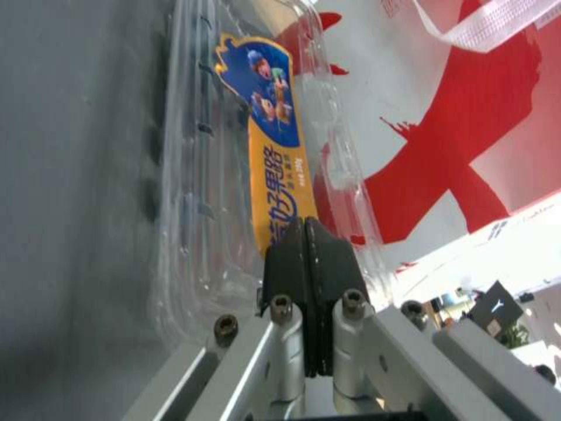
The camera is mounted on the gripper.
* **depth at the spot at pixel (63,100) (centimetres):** 11.0
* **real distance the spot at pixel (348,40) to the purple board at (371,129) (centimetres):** can't see any purple board
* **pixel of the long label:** (274,152)
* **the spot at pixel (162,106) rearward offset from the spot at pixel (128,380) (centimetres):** 5.8
